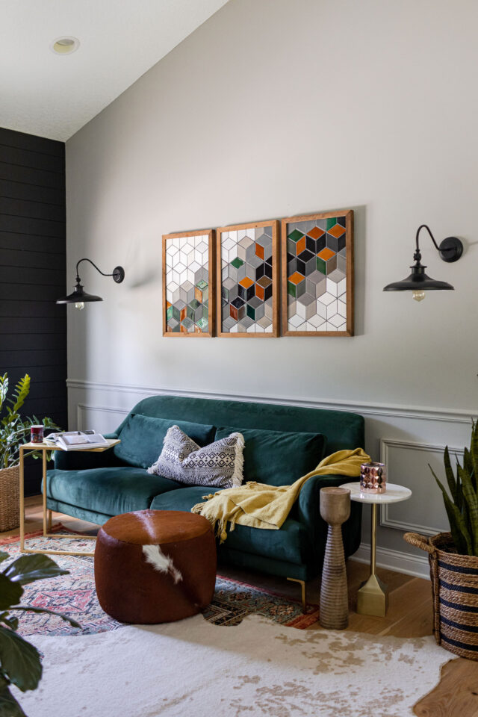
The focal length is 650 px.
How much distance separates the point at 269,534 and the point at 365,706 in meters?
0.93

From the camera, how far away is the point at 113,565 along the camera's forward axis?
9.29 feet

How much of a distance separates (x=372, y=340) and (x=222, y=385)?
1165 mm

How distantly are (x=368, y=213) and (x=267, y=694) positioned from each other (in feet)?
7.99

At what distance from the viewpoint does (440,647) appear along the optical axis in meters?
2.63

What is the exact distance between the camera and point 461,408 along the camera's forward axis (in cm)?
325

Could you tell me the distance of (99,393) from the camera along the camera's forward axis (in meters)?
5.23

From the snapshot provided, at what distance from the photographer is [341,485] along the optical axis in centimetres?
317

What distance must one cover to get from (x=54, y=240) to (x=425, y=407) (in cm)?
344

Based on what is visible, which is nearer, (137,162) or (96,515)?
(96,515)

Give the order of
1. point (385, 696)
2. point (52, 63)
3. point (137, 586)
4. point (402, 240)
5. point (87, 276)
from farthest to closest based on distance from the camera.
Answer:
1. point (87, 276)
2. point (52, 63)
3. point (402, 240)
4. point (137, 586)
5. point (385, 696)

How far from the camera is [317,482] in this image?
3.06 metres

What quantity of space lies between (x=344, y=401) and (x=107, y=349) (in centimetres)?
220

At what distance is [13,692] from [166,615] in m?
0.69

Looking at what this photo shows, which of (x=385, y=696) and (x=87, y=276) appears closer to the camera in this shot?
(x=385, y=696)

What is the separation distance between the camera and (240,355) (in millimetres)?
4242

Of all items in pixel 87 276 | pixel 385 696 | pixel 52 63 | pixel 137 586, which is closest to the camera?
pixel 385 696

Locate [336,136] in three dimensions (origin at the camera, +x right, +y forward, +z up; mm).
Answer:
(550, 3686, 1254)

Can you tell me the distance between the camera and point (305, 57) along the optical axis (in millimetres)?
3805

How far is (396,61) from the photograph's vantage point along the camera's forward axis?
3418mm

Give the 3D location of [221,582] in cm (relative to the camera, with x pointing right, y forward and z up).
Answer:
(-9, 333, -114)

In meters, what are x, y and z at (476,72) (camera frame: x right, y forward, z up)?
(1.14, 3.14, 1.37)
